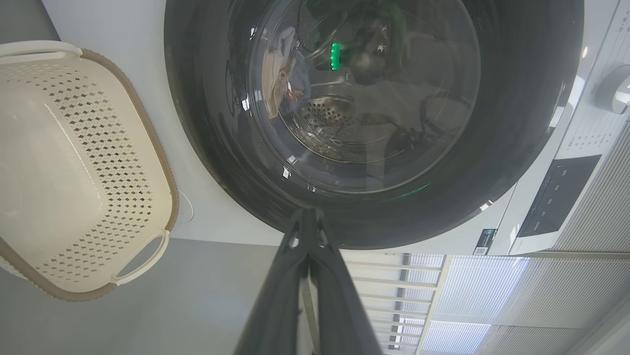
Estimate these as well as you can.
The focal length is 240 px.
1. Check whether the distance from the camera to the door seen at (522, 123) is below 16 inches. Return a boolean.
True
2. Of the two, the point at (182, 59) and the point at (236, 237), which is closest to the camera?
The point at (182, 59) sits closer.
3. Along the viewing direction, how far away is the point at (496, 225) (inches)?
It's roughly 14.9 inches from the lens.
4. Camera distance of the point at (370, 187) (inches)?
It's about 14.6 inches away.
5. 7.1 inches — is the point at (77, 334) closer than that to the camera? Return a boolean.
False
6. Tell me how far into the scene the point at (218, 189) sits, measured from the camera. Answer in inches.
Close to 17.2 inches.
